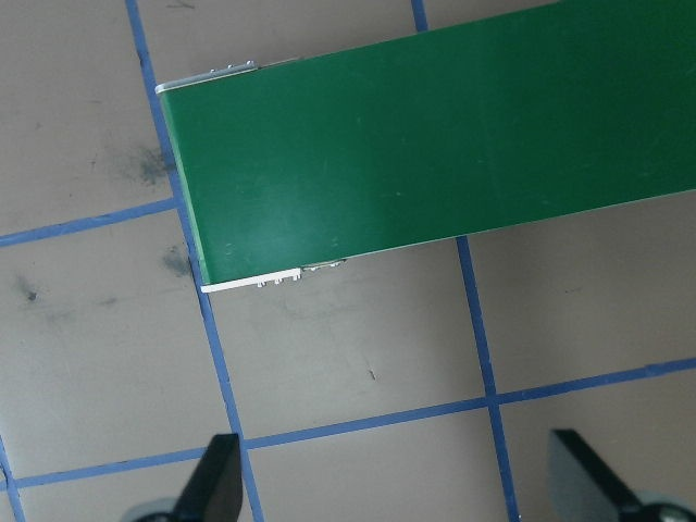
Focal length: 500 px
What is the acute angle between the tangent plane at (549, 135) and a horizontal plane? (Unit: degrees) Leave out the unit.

2

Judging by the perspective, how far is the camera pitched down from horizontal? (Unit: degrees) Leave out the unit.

82

